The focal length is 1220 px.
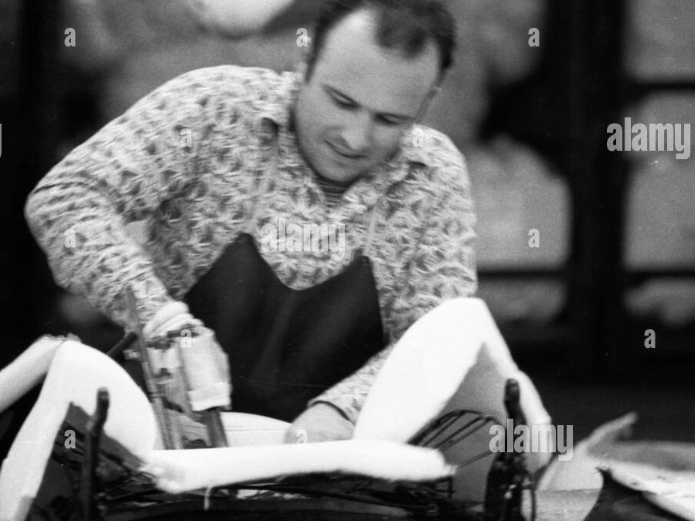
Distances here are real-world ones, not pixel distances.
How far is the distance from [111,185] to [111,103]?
0.25 m

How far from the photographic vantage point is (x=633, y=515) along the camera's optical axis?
3.11 metres

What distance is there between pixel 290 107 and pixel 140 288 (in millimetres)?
590

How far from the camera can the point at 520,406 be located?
10.1ft

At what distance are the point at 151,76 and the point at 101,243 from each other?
47cm

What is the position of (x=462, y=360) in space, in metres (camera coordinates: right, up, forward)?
(0.28, -0.24, 2.98)

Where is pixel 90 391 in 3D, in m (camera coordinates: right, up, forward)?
(-0.60, -0.31, 2.85)

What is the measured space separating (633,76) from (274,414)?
4.17ft

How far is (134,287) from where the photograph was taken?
2909 mm

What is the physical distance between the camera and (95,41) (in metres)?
3.11

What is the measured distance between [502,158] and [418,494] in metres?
0.89

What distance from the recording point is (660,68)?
3198 mm

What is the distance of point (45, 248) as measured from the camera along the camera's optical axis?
3010mm

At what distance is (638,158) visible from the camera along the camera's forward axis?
3183mm

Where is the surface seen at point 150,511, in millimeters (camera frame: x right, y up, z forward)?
(-466, -593, 2863)

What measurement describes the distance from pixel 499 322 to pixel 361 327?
37 cm

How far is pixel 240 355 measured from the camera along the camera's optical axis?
9.87 feet

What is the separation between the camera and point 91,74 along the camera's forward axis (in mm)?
3102
